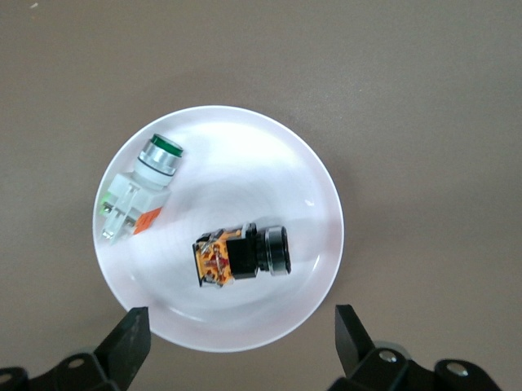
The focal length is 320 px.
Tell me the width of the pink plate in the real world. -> ~185 millimetres.
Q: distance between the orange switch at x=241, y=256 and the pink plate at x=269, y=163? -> ~71 millimetres.
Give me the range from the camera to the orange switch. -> ~220 millimetres.
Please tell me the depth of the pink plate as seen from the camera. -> ~235 millimetres.
